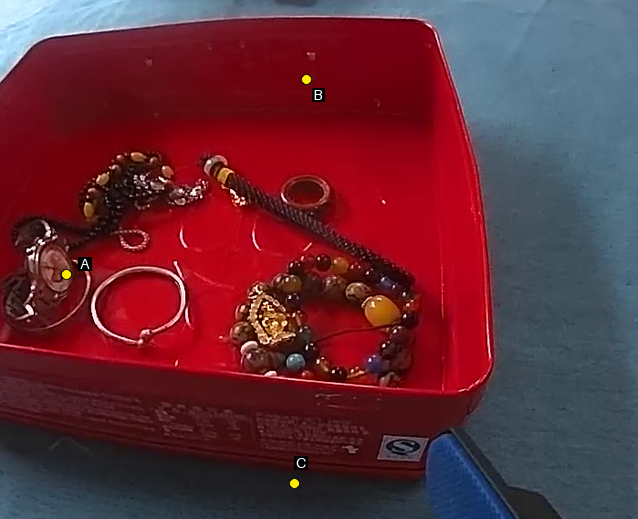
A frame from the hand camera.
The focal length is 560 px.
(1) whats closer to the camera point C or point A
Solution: point C
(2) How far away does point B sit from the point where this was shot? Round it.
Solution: 33 centimetres
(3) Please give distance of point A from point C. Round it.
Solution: 15 centimetres
